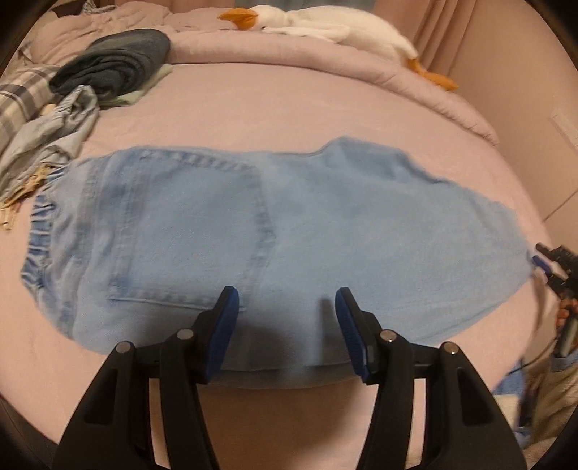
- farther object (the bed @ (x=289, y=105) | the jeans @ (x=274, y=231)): The bed.
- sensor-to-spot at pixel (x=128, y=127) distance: 20.2 cm.
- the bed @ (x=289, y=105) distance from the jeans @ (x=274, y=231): 22.9 cm.
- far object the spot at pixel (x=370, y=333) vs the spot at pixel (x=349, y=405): The spot at pixel (x=349, y=405).
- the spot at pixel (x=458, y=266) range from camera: 17.8 cm.
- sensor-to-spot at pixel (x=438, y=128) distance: 40.8 cm.
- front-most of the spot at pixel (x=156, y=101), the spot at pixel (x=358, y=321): The spot at pixel (x=358, y=321).
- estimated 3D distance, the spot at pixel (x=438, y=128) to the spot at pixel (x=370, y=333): 55.9 cm.
